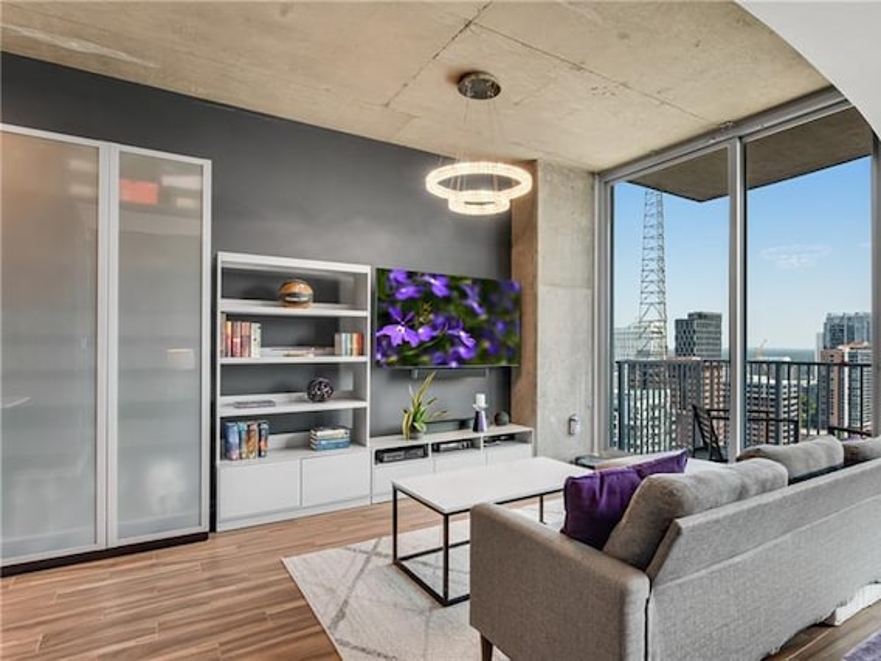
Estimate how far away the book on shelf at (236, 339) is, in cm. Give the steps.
Edge pixels: (234, 320), (234, 357)
Physical span ≈ 26.0 cm
Span in pixels = 357 − 320 = 37 px
Focal length ≈ 520 px
Distance from the camera = focal length × physical span / span in pixels = 520 × 26.0 / 37 = 365.4 cm
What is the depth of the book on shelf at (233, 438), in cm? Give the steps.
Edge pixels: (232, 421), (232, 460)
Physical span ≈ 27.2 cm
Span in pixels = 460 − 421 = 39 px
Distance from the camera = focal length × physical span / span in pixels = 520 × 27.2 / 39 = 362.7 cm
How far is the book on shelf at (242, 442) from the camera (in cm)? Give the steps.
Edge pixels: (242, 421), (242, 459)
Physical span ≈ 26.5 cm
Span in pixels = 459 − 421 = 38 px
Distance from the camera = focal length × physical span / span in pixels = 520 × 26.5 / 38 = 362.6 cm
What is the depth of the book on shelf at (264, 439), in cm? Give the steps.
Edge pixels: (263, 421), (264, 456)
Physical span ≈ 25.8 cm
Span in pixels = √((264 − 263)² + (456 − 421)²) = 35 px
Distance from the camera = focal length × physical span / span in pixels = 520 × 25.8 / 35 = 383.3 cm
